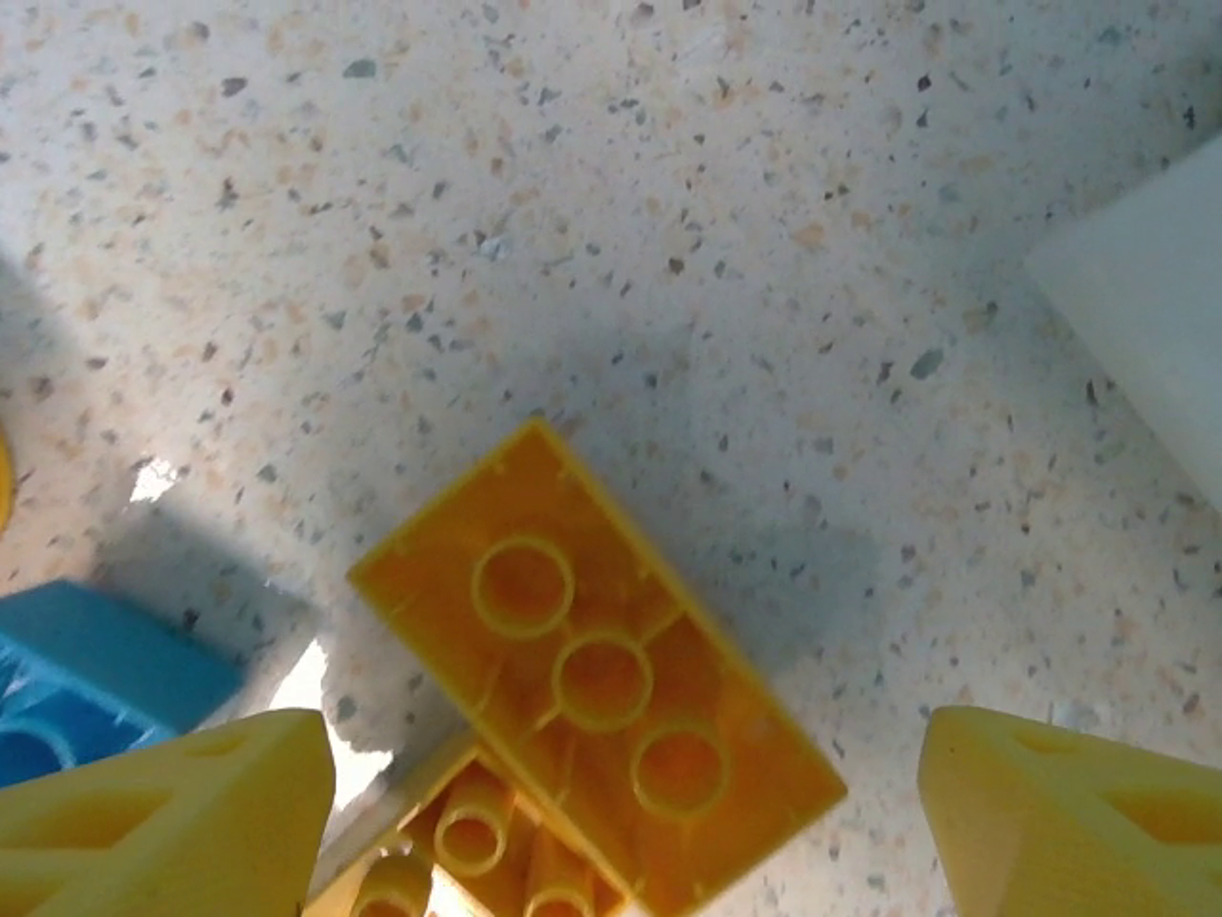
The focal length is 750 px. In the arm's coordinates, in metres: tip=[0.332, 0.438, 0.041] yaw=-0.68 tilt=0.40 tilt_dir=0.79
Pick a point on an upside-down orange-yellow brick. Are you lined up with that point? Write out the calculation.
Upside-down orange-yellow brick: pixel (602, 681)
Going straight down, the gripper lands at: (623, 729)
Gap right in the image ≈ -0.003 m
Gap up in the image ≈ 0.007 m
Image right, in the arm's axes = (cos(yaw), sin(yaw)) = (cos(-0.68), sin(-0.68)) = (0.778, -0.629)
Image up, in the arm's axes = (-sin(yaw), cos(yaw)) = (0.629, 0.778)
Move = gap right × image right + gap up × image up = -0.003 × (0.778, -0.629) + 0.007 × (0.629, 0.778) = (0.002, 0.007) m
Goal = tip + move = (0.332, 0.438) + (0.002, 0.007) = (0.334, 0.445) m
Length of the move = √(0.002² + 0.007²) = 0.007 m
Lined up (within 0.02 m)? 0.007 < 0.02, so yes
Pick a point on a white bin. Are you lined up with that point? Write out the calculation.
White bin: pixel (1146, 308)
Going straight down, the gripper lands at: (623, 729)
Gap right in the image ≈ 0.057 m
Gap up in the image ≈ 0.052 m
Image right, in the arm's axes = (cos(yaw), sin(yaw)) = (cos(-0.68), sin(-0.68)) = (0.778, -0.629)
Image up, in the arm's axes = (-sin(yaw), cos(yaw)) = (0.629, 0.778)
Move = gap right × image right + gap up × image up = 0.057 × (0.778, -0.629) + 0.052 × (0.629, 0.778) = (0.077, 0.005) m
Goal = tip + move = (0.332, 0.438) + (0.077, 0.005) = (0.409, 0.443) m
Length of the move = √(0.077² + 0.005²) = 0.077 m
Lined up (within 0.02 m)? 0.077 ≥ 0.02, so no
